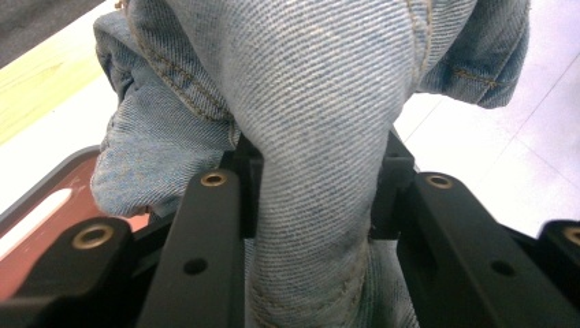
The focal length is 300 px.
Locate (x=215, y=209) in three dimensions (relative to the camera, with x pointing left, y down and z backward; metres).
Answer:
(0.017, 0.011, -0.069)

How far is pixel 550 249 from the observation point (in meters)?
0.064

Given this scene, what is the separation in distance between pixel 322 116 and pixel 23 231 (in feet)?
1.144

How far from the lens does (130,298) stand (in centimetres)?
6.3

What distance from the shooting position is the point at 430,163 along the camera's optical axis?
33.3cm

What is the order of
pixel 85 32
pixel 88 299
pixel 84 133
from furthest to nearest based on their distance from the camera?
pixel 85 32, pixel 84 133, pixel 88 299

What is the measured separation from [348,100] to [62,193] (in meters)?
0.337

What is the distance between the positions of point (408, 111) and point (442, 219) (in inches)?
12.20

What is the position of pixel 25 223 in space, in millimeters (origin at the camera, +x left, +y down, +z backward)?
(257, 58, -286)

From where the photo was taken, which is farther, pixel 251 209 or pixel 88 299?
pixel 251 209

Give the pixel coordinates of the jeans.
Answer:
(322, 129)

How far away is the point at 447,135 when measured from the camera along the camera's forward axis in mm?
345

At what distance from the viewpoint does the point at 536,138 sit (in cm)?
35.5

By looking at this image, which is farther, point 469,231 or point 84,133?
point 84,133

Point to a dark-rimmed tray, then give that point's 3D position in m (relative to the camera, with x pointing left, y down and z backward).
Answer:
(41,219), at (0.244, 0.054, -0.289)

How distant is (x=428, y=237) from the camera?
6.8 centimetres

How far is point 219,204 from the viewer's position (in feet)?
0.233

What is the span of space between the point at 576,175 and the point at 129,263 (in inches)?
18.38

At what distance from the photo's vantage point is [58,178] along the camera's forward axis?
30.0 cm
